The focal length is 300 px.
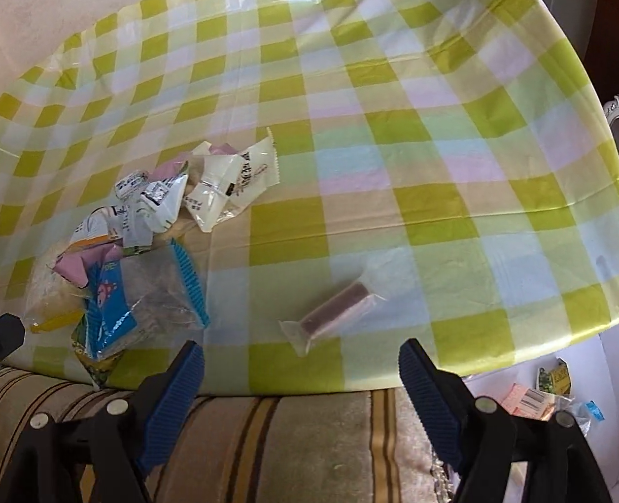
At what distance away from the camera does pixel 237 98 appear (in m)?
0.34

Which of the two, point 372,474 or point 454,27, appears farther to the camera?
point 454,27

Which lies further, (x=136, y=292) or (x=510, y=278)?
(x=510, y=278)

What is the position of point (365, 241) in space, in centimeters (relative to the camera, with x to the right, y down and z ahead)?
(3.9, -0.7, 21.0)

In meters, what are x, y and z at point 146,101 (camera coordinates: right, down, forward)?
(-0.255, -0.241, 0.389)

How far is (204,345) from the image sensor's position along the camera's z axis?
183mm

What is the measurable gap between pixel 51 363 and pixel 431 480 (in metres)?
0.30

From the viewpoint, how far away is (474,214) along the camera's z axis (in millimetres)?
212

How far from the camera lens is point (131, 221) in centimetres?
18.9

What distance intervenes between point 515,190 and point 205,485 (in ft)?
1.00

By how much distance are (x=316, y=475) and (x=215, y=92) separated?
1.412 feet

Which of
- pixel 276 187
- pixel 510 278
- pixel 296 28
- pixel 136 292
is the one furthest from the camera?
pixel 296 28

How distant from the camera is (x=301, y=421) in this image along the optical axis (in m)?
0.14

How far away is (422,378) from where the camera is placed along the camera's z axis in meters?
0.09

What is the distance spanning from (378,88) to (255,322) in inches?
11.37

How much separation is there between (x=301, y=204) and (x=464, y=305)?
0.14 m

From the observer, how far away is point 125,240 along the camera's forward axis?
19.2cm

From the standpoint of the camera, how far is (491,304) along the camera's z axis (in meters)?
0.17

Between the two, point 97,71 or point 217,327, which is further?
point 97,71

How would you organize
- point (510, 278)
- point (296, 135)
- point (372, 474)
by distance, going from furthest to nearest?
point (296, 135), point (510, 278), point (372, 474)

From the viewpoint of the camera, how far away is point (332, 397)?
0.527 ft

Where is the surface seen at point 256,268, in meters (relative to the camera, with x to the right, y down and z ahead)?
(-0.037, 0.012, 0.208)

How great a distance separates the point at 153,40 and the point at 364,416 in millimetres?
646
